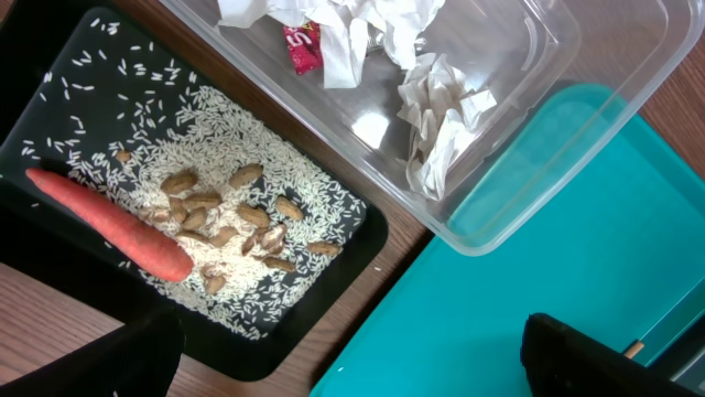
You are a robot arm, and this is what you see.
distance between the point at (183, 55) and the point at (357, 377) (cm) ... 32.6
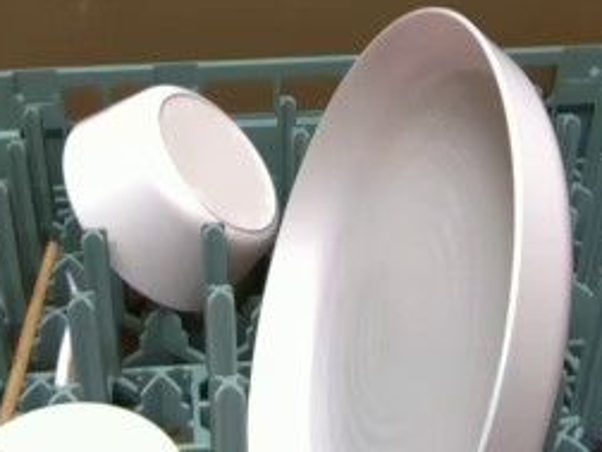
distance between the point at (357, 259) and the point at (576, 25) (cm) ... 39.1
